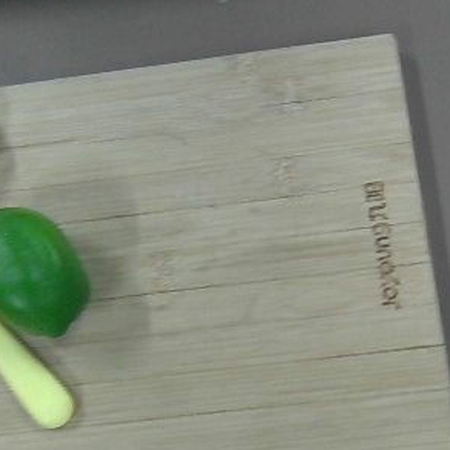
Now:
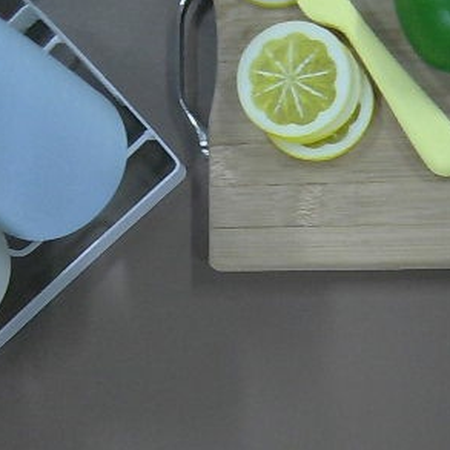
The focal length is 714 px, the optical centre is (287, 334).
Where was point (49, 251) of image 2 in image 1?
out of view
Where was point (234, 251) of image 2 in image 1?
out of view
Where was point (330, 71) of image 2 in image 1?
out of view
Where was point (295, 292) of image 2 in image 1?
out of view
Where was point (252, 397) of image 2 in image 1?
out of view
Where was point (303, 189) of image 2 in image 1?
out of view
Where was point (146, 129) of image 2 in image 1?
out of view
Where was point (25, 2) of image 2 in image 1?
out of view
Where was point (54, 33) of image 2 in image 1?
out of view
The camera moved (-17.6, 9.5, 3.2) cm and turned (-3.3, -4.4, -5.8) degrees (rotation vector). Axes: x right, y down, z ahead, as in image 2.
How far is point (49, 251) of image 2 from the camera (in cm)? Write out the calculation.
In image 1: out of view, so can't triangulate
Depth: about 39.7 cm
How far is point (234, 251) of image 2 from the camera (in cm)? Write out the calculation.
In image 1: out of view, so can't triangulate
Depth: about 37.1 cm
